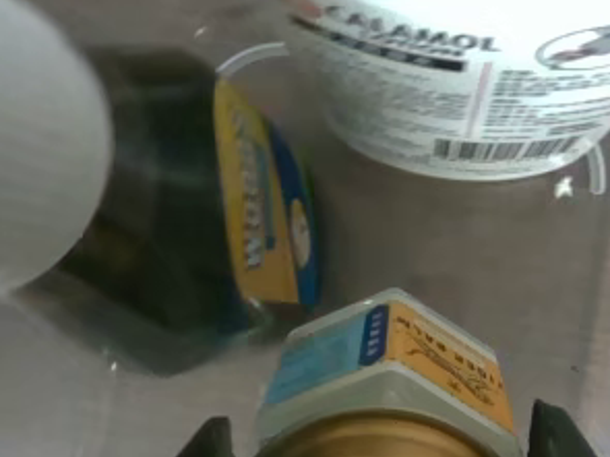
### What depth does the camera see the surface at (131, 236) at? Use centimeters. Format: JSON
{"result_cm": 8.5}

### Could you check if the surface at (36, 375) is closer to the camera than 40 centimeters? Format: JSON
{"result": true}

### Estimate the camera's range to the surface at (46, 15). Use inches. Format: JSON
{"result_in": 7.3}

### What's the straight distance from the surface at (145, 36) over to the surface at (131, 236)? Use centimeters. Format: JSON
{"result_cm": 10.9}

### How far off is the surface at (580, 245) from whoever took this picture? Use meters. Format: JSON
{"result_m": 0.153}

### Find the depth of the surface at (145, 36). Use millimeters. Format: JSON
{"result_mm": 179}

